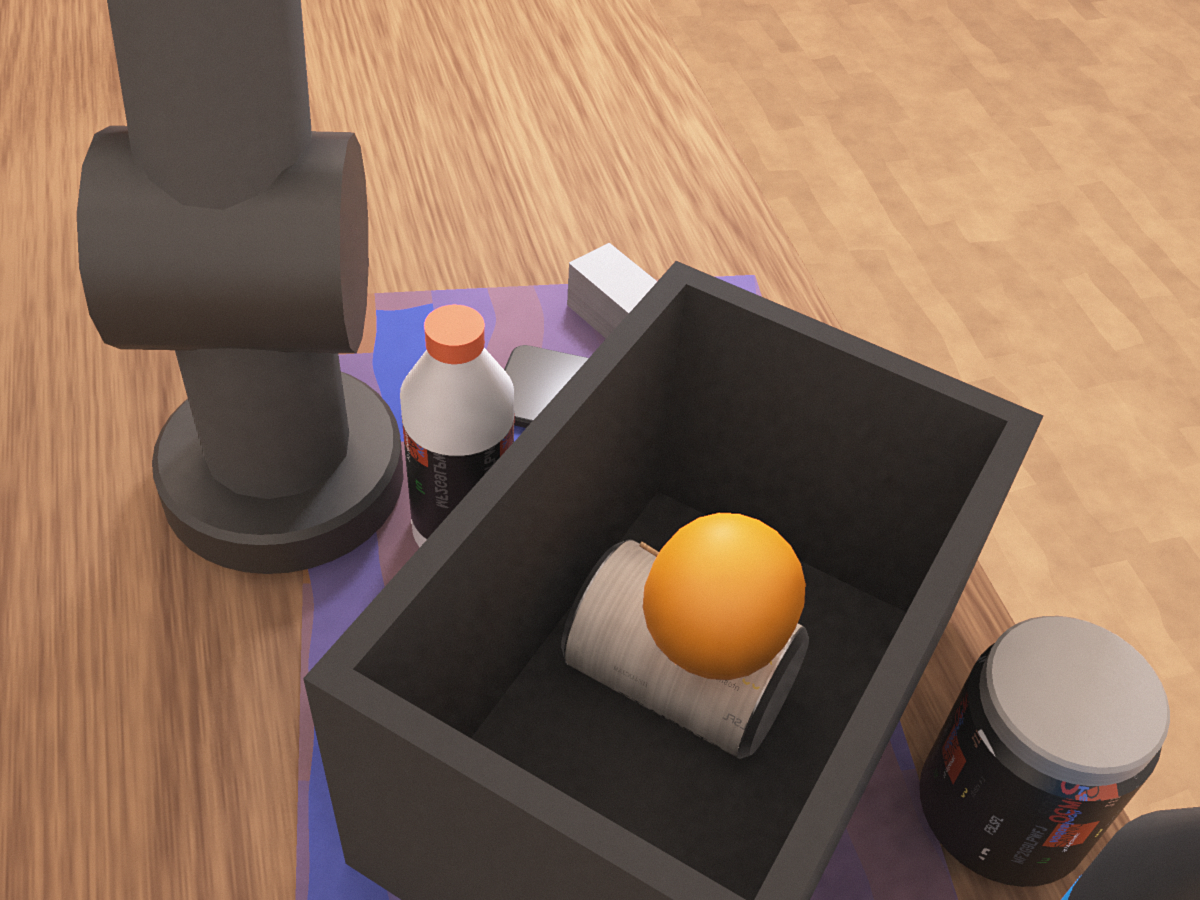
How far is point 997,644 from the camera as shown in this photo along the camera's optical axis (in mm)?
580

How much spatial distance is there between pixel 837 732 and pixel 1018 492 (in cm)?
127.8

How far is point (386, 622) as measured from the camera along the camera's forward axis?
50.7cm

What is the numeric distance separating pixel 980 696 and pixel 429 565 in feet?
0.839

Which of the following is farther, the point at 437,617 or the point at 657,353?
the point at 657,353

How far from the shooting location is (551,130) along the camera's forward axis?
1.033 m

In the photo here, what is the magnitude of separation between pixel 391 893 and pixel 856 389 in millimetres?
334

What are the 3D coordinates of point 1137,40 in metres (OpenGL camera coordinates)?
(1.154, 0.880, -2.728)

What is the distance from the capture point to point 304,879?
0.609 m

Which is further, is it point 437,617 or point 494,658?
point 494,658

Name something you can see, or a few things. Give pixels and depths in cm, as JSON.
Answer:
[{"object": "jar", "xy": [1043, 750], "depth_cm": 54.4}]

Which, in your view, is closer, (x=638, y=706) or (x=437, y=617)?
(x=437, y=617)

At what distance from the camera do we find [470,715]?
64.3 cm

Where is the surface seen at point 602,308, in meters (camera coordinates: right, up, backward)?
(0.002, 0.095, -0.855)

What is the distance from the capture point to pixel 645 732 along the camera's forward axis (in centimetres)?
66.8

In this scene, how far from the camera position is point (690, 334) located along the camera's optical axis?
2.216 ft

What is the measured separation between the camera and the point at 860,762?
47.7 cm

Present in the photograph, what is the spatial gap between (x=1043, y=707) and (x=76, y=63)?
917mm
